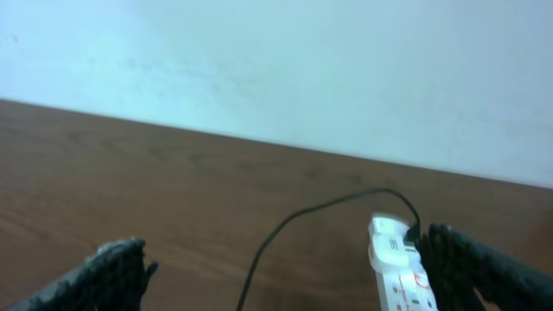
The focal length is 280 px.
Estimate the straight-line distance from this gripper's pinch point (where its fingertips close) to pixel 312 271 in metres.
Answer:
0.327

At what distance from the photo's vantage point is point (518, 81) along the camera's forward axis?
0.496m

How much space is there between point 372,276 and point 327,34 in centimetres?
41.2

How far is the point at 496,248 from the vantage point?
1.474ft

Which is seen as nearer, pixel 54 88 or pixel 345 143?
pixel 345 143

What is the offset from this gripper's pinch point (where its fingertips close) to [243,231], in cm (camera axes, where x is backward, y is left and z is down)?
(-34.4, 4.8, 8.6)

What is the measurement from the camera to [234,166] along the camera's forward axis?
57.0 centimetres

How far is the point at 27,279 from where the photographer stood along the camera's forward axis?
35.0 cm

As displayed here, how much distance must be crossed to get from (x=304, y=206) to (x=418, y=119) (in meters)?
0.301

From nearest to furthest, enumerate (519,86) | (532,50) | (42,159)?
(532,50), (519,86), (42,159)

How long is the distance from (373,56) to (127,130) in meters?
0.559

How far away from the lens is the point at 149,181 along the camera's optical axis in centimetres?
51.5

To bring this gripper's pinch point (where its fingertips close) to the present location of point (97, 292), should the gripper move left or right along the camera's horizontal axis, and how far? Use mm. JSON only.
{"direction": "left", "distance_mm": 45}

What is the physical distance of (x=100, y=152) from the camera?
1.884 feet

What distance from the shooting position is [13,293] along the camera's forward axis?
336mm

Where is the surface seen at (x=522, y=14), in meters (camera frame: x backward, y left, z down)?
(-0.444, -0.396, -0.223)

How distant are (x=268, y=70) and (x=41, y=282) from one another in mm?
487

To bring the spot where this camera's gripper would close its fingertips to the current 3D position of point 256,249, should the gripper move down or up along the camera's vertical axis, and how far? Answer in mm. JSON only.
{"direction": "down", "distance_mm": 106}

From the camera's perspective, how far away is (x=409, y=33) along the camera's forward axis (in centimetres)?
48.8

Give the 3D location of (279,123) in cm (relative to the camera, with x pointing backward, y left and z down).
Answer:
(-63.1, -1.3, -7.0)

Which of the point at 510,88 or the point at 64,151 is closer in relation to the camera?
the point at 510,88

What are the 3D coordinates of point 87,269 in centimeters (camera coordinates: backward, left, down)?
(-7.2, 4.8, 3.0)

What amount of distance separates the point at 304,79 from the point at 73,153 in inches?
19.34

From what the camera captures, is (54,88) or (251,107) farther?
(54,88)

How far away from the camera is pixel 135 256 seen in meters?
0.088

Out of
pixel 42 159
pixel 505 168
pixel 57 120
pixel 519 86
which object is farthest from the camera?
pixel 57 120

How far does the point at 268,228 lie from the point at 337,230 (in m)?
0.113
